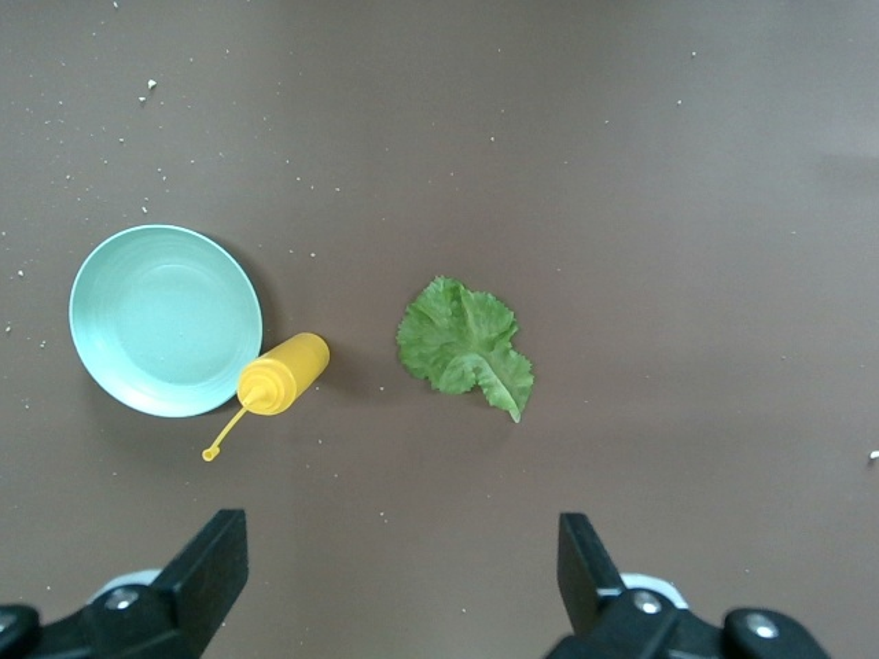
With zero at the image's left edge, would a horizontal ruler reading at the bottle seen at (276, 378) exceed one at the lettuce leaf seen at (456, 330)? no
If this photo were mirrored left to right, would the bottle seen at (276, 378) end up on the left half? no
